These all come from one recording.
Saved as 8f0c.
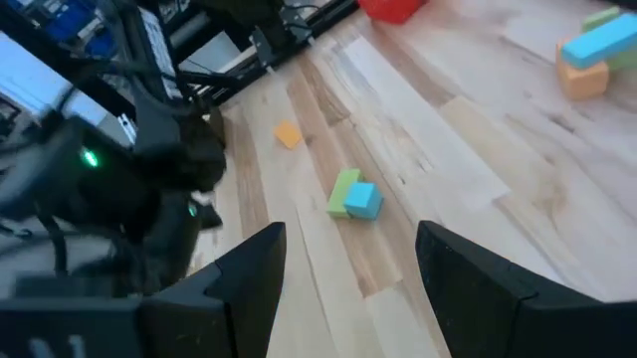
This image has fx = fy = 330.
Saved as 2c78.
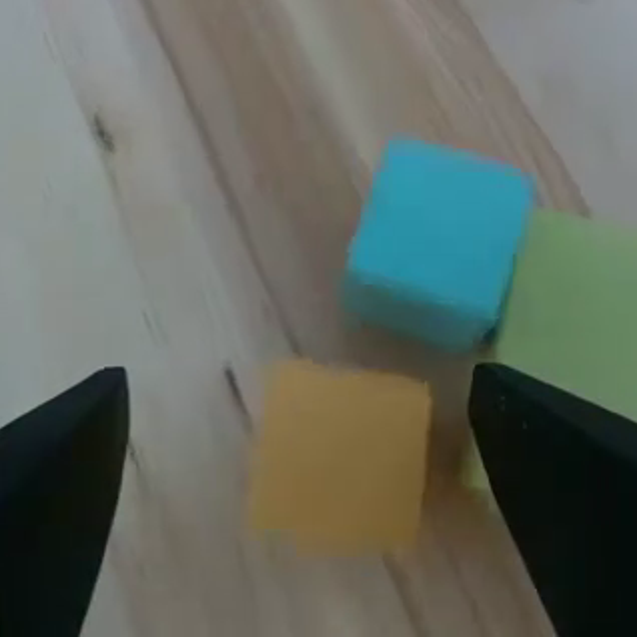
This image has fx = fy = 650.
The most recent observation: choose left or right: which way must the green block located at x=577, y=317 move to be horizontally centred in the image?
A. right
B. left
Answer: B
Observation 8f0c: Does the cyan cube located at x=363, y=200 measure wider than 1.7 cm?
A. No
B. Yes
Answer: B
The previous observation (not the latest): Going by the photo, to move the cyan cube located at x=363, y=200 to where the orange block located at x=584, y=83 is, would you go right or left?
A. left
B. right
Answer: B
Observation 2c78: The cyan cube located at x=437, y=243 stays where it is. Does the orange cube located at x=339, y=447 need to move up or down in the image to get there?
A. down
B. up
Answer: B
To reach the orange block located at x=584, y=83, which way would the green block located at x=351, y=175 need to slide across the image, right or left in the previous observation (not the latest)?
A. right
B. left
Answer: A
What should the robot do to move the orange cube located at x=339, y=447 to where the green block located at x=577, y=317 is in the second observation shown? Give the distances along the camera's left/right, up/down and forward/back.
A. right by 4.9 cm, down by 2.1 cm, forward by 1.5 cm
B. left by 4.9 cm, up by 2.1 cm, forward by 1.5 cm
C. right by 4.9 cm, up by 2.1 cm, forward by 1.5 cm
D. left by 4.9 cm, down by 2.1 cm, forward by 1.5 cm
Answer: C
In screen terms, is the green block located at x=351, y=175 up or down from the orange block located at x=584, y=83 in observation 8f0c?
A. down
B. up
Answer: A
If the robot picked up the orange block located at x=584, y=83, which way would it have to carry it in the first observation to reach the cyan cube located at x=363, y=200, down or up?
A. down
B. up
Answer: A
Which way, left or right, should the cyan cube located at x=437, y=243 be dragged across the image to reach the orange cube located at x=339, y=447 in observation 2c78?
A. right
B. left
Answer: B
